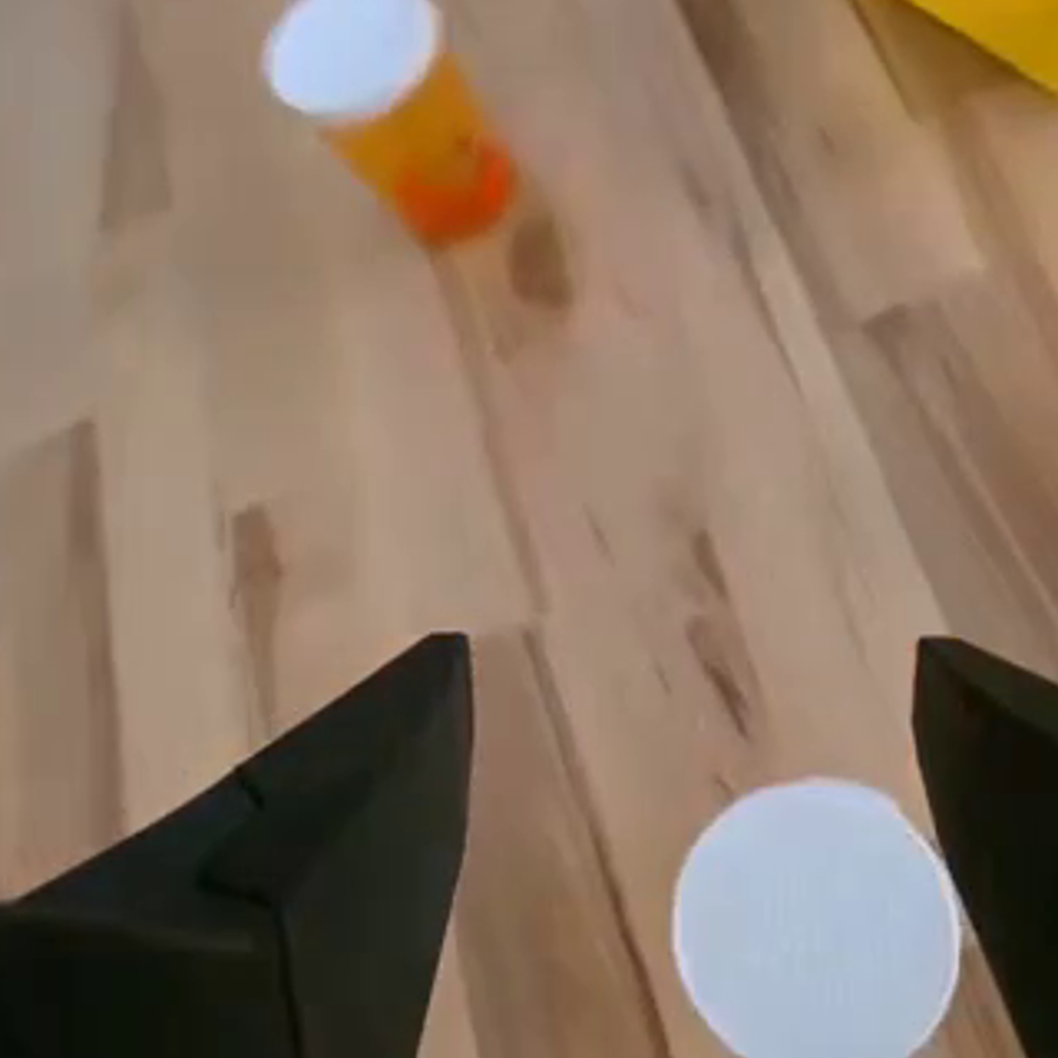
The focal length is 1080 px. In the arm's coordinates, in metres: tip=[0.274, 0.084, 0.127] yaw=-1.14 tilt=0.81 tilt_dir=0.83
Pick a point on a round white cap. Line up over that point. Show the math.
Round white cap: pixel (358, 31)
Where the gripper would land: (849, 768)
Offset right in the picture ≈ -0.105 m
Offset up in the picture ≈ 0.183 m
Picture right, in the arm's axes = (cos(yaw), sin(yaw)) = (cos(-1.14), sin(-1.14)) = (0.418, -0.909)
Picture up, in the arm's axes = (-sin(yaw), cos(yaw)) = (0.909, 0.418)
Move = offset right · picture right + offset up · picture up = -0.105 · (0.418, -0.909) + 0.183 · (0.909, 0.418) = (0.122, 0.172) m
Goal = tip + move = (0.274, 0.084) + (0.122, 0.172) = (0.396, 0.256) m
Length of the move = √(0.122² + 0.172²) = 0.211 m
Lined up already (within 0.02 m)? 0.211 ≥ 0.02, so no
